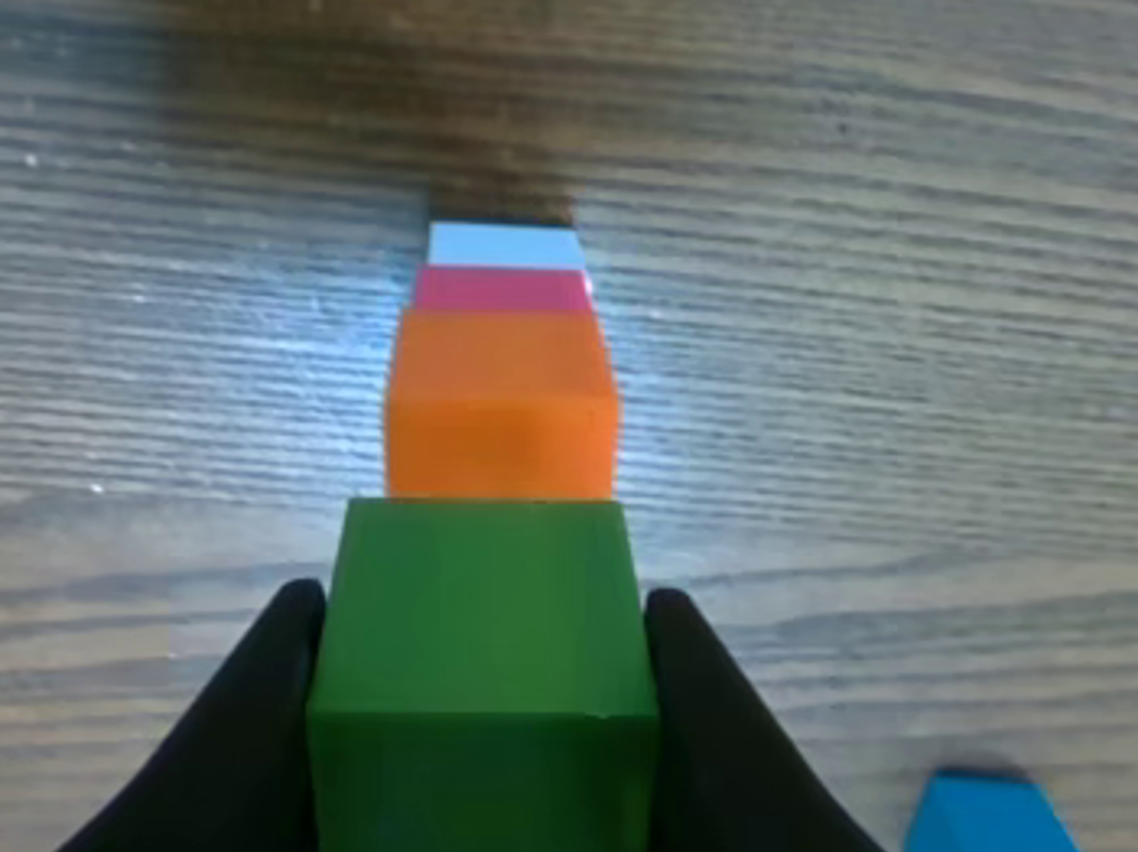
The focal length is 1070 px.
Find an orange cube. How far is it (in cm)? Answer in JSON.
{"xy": [499, 378], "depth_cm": 12.1}
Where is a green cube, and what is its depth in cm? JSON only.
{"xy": [486, 726], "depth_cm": 7.5}
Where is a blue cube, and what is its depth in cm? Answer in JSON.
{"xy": [990, 847], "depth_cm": 21.8}
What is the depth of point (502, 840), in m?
0.078
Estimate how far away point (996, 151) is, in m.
0.184
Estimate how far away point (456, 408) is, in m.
0.116
